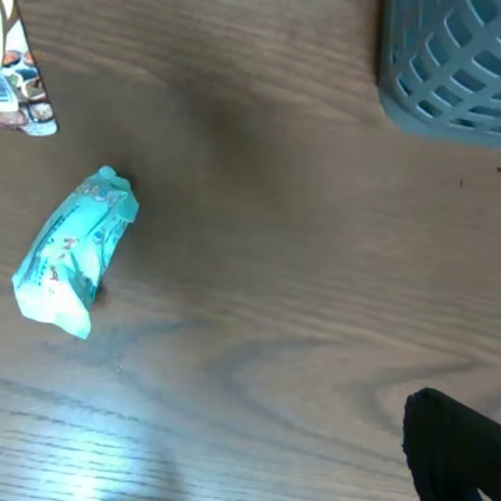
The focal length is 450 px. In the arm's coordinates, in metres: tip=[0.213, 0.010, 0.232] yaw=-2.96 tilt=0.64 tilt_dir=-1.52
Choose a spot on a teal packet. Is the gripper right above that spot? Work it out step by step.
Teal packet: at (57, 279)
Going straight down, the gripper lands at: (152, 354)
Error right in the picture ≈ -0.062 m
Error up in the picture ≈ 0.049 m
Picture right, in the arm's axes = (cos(yaw), sin(yaw)) = (cos(-2.96), sin(-2.96)) = (-0.984, -0.181)
Picture up, in the arm's axes = (-sin(yaw), cos(yaw)) = (0.181, -0.984)
Move = error right × picture right + error up × picture up = -0.062 × (-0.984, -0.181) + 0.049 × (0.181, -0.984) = (0.070, -0.037) m
New position = tip + move = (0.213, 0.010) + (0.070, -0.037) = (0.283, -0.027) m
Distance to move = √(0.070² + (-0.037)²) = 0.079 m
Lined up (within 0.02 m)? 0.079 ≥ 0.02, so no
